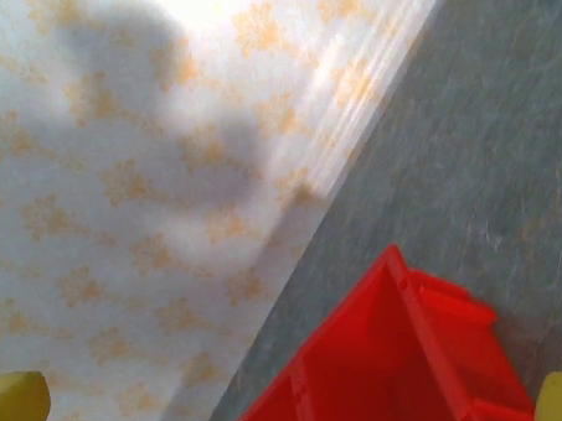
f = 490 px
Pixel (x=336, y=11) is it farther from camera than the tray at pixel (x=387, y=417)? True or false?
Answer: true
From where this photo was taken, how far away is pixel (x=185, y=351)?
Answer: 64.5 cm
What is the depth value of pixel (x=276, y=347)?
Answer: 56.4 cm
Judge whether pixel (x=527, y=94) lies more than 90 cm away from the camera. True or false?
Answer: false
